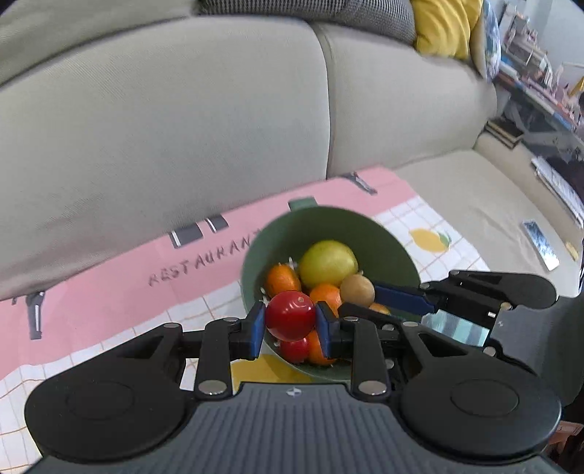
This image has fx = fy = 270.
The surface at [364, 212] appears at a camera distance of 17.4 in.
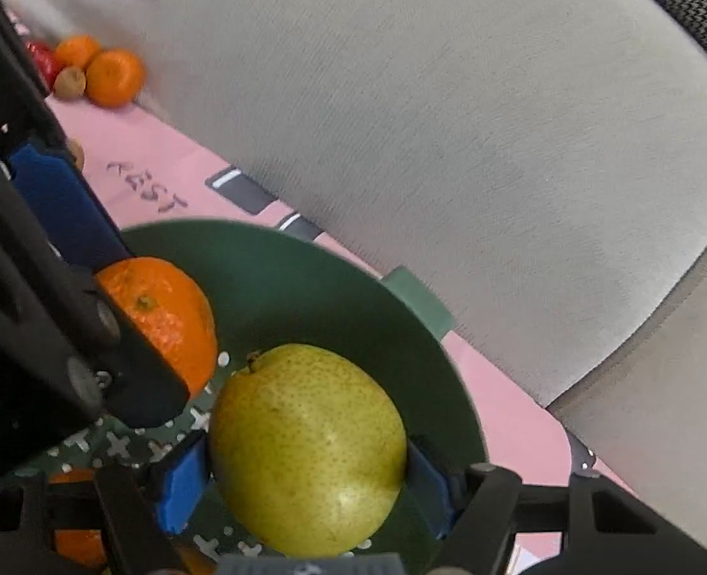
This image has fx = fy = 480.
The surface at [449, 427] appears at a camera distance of 7.1 in.
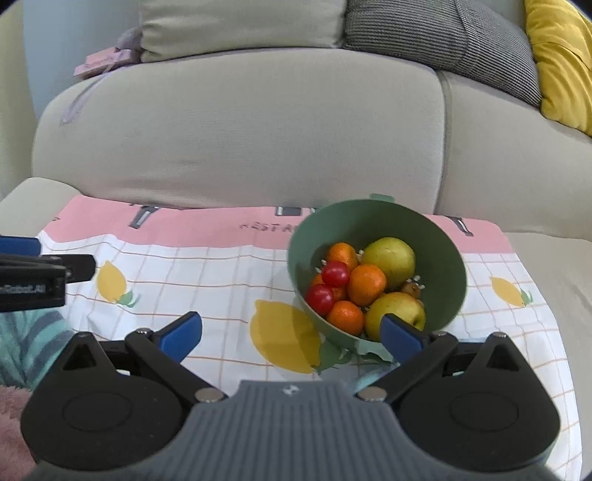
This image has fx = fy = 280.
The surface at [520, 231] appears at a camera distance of 19.3 in.
